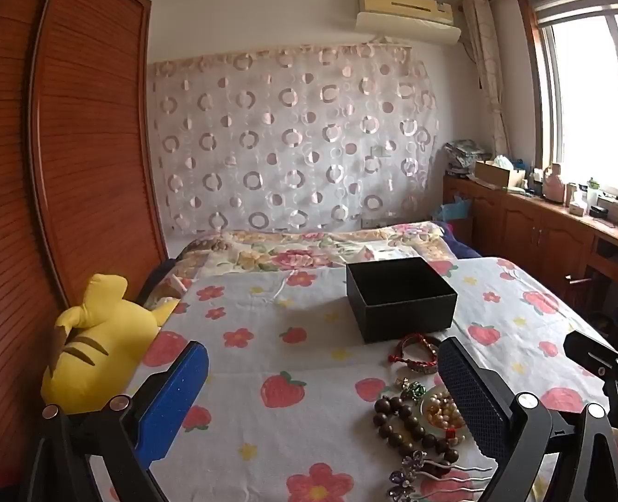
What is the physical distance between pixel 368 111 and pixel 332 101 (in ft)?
0.94

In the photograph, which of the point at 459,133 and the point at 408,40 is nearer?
the point at 408,40

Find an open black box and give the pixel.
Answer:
(400, 299)

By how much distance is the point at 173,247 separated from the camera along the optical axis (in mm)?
2239

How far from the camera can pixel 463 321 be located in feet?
1.17

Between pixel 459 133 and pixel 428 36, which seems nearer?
pixel 428 36

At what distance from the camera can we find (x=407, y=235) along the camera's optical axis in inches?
55.96

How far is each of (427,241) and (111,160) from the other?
4.779 feet

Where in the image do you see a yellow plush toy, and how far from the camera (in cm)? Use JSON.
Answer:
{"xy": [92, 340], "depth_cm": 47.7}

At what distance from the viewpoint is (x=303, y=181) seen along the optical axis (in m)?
2.15

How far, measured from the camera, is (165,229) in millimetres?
2179

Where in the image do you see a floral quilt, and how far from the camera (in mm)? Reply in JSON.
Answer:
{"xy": [315, 245], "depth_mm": 1420}

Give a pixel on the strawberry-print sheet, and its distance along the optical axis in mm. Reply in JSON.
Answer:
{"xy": [278, 354], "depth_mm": 335}

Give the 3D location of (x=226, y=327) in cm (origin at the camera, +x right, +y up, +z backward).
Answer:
(-12.1, -11.0, -39.4)

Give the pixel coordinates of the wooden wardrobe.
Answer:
(69, 178)

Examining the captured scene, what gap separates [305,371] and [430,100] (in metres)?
2.35

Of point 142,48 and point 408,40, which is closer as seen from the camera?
point 142,48

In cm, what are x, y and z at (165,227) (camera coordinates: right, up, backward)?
(-120.3, 20.5, -217.3)

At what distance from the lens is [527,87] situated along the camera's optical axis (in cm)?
136.2

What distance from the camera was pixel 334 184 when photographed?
7.152 feet

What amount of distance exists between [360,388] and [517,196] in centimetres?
168.4

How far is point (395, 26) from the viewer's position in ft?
5.21
